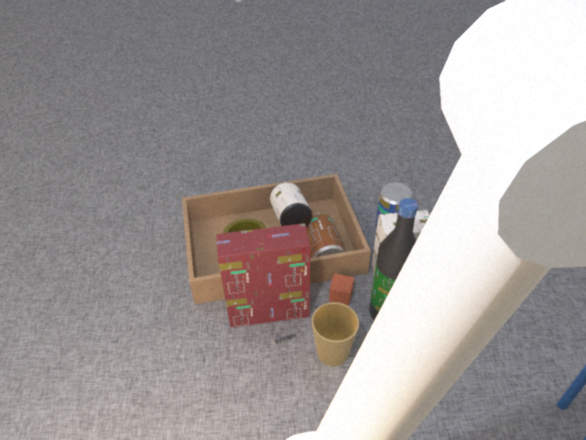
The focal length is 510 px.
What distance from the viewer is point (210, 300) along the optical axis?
108.4 cm

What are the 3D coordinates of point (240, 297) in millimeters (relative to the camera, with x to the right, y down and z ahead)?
(-101, 147, 977)

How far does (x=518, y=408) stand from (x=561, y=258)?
75.8 cm

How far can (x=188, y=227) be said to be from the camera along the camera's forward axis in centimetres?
114.0

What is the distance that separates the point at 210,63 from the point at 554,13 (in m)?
1.681

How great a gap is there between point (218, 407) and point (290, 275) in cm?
27.0

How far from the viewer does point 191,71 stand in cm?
178.7

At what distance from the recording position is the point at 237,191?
1.225 metres

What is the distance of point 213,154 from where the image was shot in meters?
1.451

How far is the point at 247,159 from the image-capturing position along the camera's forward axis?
1.430 m

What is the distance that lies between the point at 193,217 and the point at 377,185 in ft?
1.573

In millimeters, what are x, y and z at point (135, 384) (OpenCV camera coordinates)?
(-297, 308, 954)

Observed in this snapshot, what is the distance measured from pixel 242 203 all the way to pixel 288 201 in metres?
0.173

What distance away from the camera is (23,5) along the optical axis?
2247 mm

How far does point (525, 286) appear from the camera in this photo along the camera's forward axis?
0.322 meters

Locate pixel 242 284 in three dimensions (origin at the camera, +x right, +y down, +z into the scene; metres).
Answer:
(-0.095, 0.120, 0.951)

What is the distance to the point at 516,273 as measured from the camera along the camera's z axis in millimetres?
310
